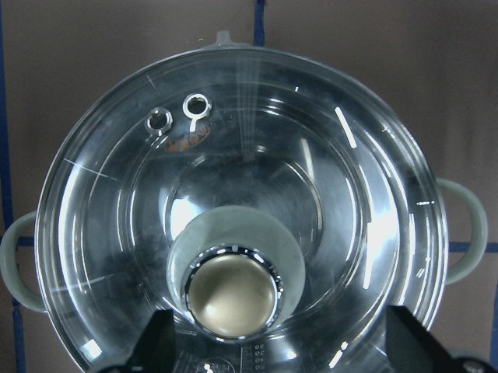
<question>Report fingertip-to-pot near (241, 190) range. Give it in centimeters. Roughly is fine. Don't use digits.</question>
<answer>Fifteen centimetres.</answer>
